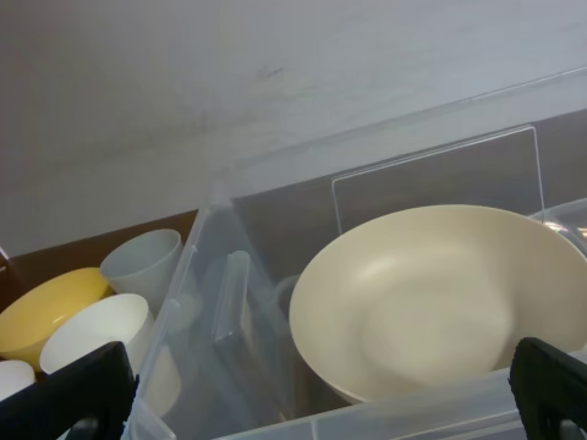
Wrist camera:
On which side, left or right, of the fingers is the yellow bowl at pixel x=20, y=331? Left
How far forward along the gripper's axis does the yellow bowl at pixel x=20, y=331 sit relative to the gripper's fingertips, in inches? 9in
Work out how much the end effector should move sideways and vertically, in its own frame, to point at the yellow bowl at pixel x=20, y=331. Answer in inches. Left 12in, down 8in
